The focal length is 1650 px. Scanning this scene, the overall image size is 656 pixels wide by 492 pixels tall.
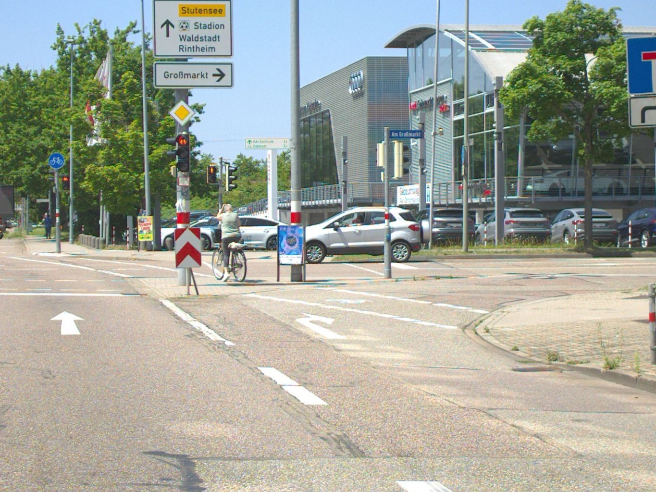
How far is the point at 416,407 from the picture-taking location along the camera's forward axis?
13.6 meters

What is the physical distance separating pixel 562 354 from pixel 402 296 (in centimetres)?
1083

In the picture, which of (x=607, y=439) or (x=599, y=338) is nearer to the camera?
(x=607, y=439)

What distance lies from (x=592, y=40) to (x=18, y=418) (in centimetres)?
4139

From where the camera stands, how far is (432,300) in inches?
1155

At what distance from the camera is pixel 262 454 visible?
10818 millimetres

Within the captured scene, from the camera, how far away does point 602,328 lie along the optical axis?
22.6 m

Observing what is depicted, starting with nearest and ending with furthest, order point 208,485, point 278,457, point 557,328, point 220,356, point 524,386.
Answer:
point 208,485, point 278,457, point 524,386, point 220,356, point 557,328

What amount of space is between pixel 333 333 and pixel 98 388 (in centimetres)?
799

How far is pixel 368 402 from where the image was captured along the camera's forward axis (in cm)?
1382

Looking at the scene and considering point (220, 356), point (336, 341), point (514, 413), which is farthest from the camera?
point (336, 341)

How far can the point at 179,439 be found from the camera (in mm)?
11543

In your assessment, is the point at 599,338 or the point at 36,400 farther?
the point at 599,338

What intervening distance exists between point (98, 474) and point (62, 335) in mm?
10971

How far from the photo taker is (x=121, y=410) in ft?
42.7

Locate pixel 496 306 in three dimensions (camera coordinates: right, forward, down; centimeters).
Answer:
(291, 2853, 105)

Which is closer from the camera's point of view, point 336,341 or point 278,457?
point 278,457

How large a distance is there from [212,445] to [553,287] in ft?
74.8

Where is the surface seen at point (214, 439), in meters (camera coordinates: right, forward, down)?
(-0.80, 11.58, 1.35)

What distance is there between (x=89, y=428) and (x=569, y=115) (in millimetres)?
42924

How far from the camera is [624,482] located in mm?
9951

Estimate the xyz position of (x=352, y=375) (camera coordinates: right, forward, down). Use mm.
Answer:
(236, 16178, 1258)

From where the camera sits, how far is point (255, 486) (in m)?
9.54
